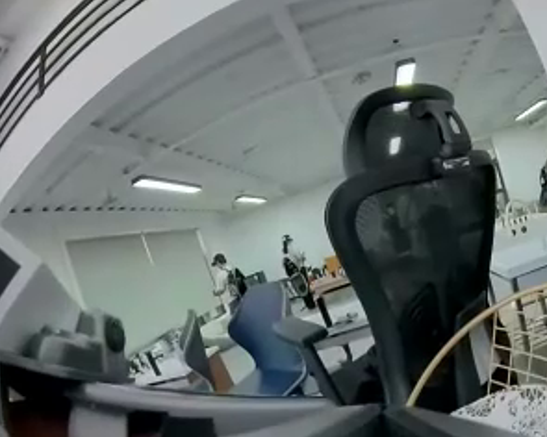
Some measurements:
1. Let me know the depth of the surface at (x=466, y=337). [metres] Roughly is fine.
About 0.45 metres.
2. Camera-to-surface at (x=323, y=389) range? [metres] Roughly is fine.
Estimated at 0.65 metres.
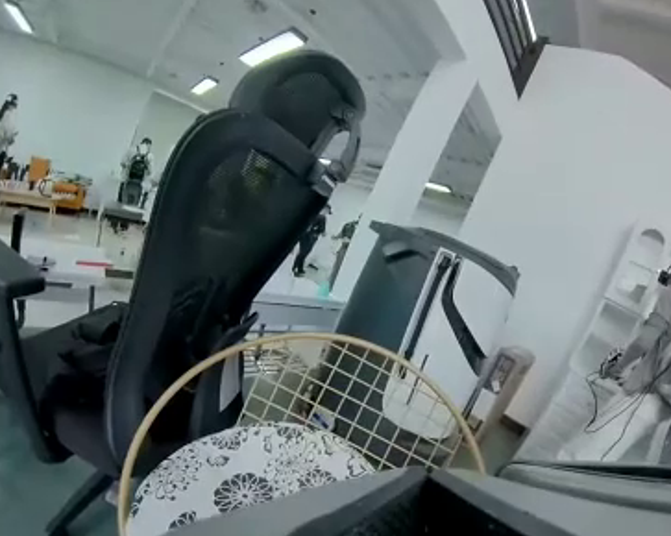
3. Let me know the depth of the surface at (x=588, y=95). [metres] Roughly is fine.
About 1.73 metres.
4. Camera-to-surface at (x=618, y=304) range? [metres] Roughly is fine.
Estimated at 1.20 metres.
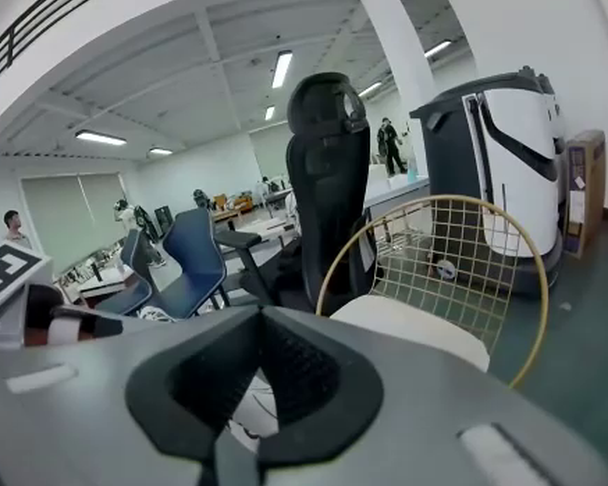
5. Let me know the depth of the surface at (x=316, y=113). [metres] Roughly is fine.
About 0.51 metres.
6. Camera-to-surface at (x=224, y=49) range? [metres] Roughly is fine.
Estimated at 1.79 metres.
